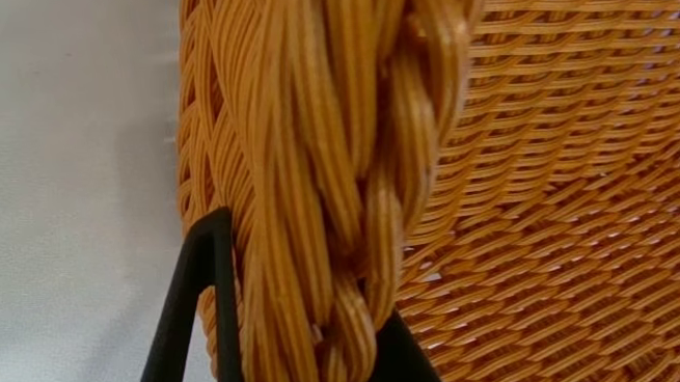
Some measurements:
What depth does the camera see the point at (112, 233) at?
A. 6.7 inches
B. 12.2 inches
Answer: A.
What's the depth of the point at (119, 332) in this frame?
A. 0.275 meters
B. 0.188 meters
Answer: B.
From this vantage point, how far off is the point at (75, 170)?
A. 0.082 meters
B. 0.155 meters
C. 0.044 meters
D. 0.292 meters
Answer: B.
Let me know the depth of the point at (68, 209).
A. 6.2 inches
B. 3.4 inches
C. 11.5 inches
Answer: A.
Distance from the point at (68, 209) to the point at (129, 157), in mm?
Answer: 20 millimeters
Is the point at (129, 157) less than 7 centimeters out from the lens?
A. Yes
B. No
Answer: B.
